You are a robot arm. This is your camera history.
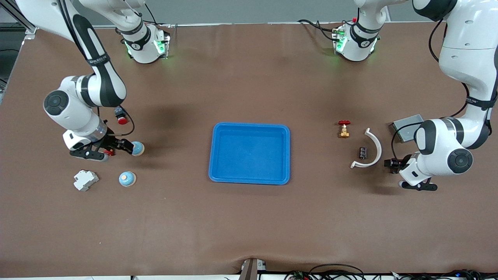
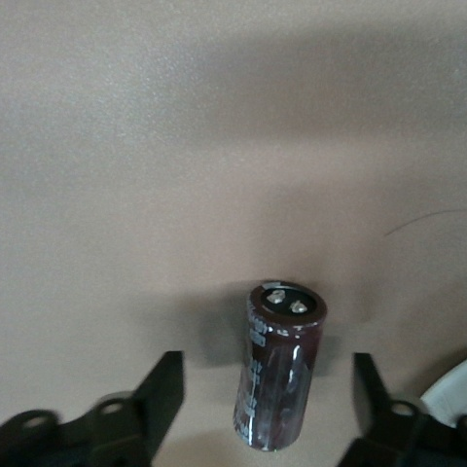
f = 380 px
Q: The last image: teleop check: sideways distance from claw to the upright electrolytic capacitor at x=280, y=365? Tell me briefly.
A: Maybe 0.7 centimeters to the right.
